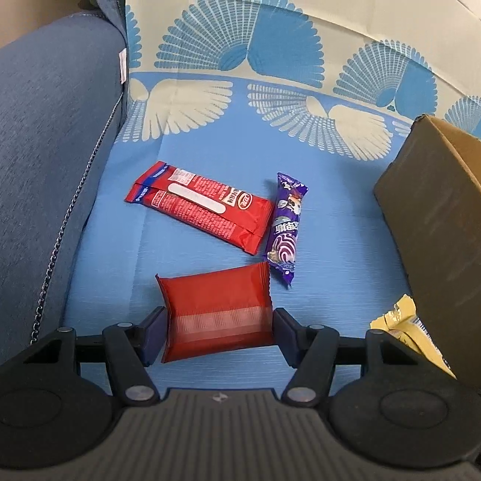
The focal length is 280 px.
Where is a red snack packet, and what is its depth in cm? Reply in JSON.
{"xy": [220, 311], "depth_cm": 14.3}
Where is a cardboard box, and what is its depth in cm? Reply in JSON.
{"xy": [450, 196], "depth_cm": 18.3}
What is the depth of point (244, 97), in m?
0.39
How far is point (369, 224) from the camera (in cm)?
28.4
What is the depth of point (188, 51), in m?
0.34
